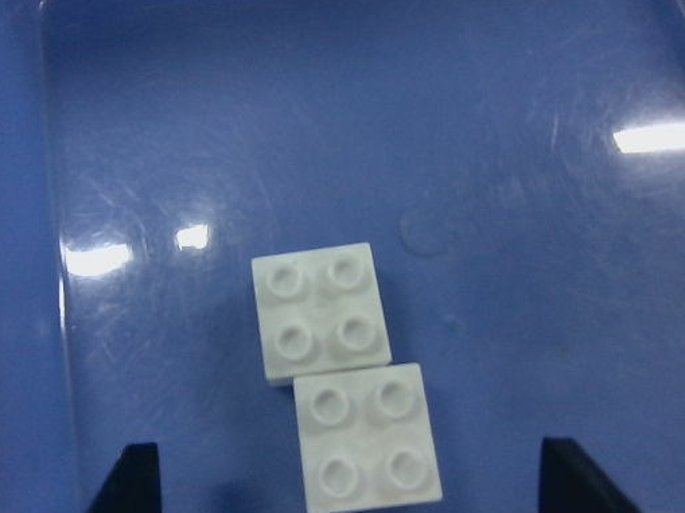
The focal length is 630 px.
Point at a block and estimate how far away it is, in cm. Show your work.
Position in the image: (319, 310)
Endpoints: (258, 323), (381, 304)
Size in pixels = sqrt((381 - 258)**2 + (323 - 304)**2) = 124 px
Physical size ~ 3.2 cm
Distance = focal length * physical size / size in pixels = 630 * 3.2 / 124 = 16.3 cm
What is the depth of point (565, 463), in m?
0.132
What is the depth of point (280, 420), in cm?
17.3
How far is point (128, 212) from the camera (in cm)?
19.4
